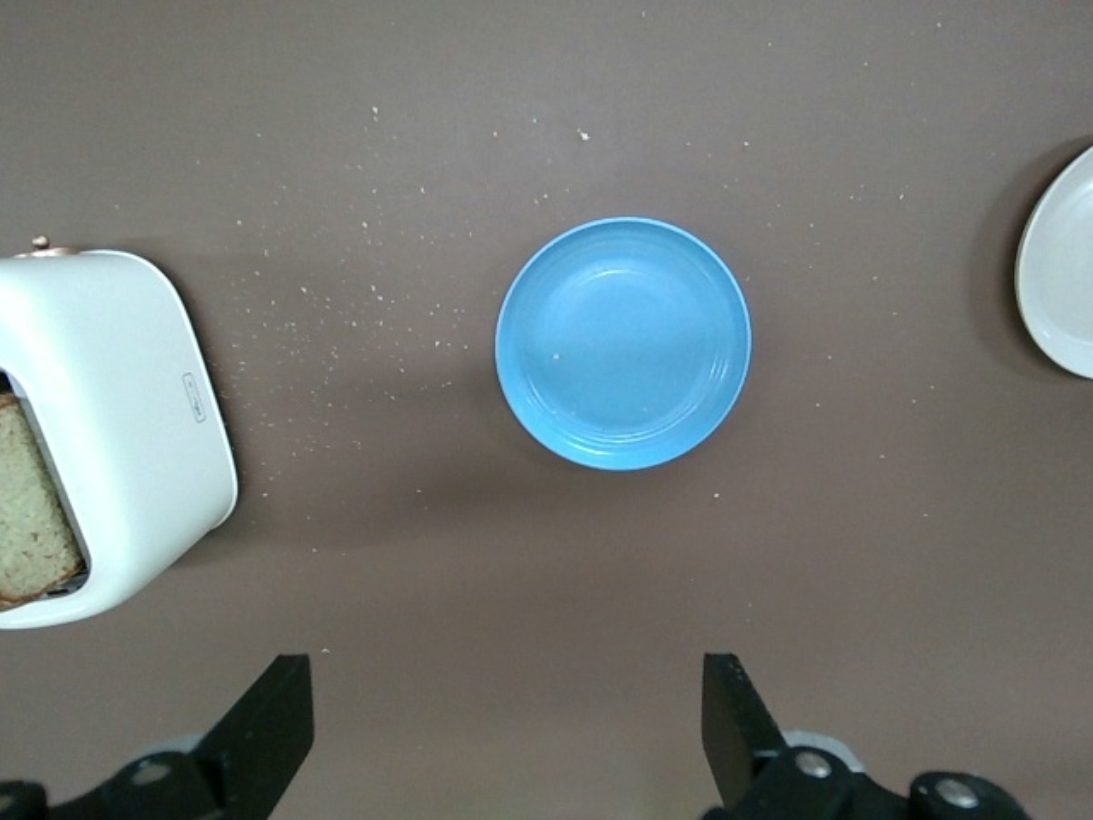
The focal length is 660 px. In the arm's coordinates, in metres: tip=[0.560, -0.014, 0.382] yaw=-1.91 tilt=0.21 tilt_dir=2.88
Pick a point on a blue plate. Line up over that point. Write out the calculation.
Blue plate: pixel (624, 342)
Where the gripper would land: (530, 356)
Error right in the picture ≈ 0.074 m
Error up in the picture ≈ 0.009 m
Picture right, in the arm's axes = (cos(yaw), sin(yaw)) = (cos(-1.91), sin(-1.91)) = (-0.333, -0.943)
Picture up, in the arm's axes = (-sin(yaw), cos(yaw)) = (0.943, -0.333)
Move = error right × picture right + error up × picture up = 0.074 × (-0.333, -0.943) + 0.009 × (0.943, -0.333) = (-0.016, -0.073) m
Target = tip + move = (0.560, -0.014) + (-0.016, -0.073) = (0.544, -0.087) m
Length of the move = √((-0.016)² + (-0.073)²) = 0.075 m
Lined up to begin with (within 0.02 m)? 0.075 ≥ 0.02, so no
